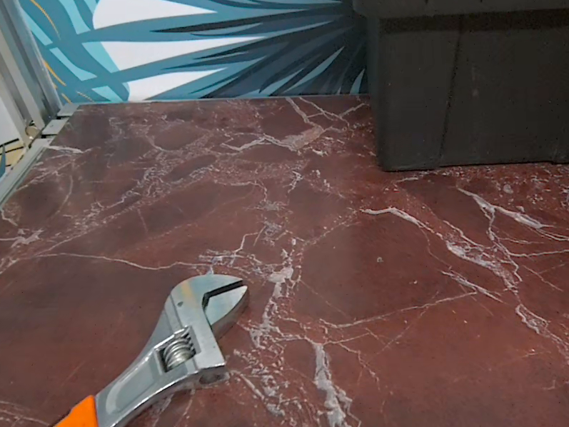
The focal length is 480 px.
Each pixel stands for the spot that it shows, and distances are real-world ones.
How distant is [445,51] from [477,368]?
0.516 feet

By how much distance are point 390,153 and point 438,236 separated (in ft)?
0.211

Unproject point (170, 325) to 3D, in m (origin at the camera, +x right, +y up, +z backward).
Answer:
(-0.054, -0.051, -0.235)

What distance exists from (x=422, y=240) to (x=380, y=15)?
0.383ft

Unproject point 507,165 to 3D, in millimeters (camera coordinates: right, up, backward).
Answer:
(154, 30, -315)

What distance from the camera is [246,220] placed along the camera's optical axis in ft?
0.995

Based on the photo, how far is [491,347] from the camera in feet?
0.710

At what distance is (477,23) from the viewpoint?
0.808 ft

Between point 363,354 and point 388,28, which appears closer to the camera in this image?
point 363,354

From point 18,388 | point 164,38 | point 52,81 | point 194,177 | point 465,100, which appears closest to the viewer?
point 18,388

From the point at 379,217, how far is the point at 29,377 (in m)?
0.201

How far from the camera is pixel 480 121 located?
11.35 inches

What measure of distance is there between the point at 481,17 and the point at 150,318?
0.739 ft

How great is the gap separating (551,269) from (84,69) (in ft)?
1.387

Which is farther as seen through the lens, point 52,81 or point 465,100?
point 52,81

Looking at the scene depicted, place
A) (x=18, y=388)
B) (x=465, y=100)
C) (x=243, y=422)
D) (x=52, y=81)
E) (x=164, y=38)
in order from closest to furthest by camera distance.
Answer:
1. (x=243, y=422)
2. (x=18, y=388)
3. (x=465, y=100)
4. (x=164, y=38)
5. (x=52, y=81)

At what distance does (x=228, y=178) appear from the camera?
1.113 feet

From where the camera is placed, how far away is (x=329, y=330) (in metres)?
0.235

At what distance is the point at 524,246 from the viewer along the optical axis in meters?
0.260

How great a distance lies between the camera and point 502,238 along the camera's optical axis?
0.267m

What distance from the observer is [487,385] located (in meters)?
0.203

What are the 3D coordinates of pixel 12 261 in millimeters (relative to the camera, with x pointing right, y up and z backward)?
(-159, -28, -300)

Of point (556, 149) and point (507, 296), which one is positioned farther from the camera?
point (556, 149)
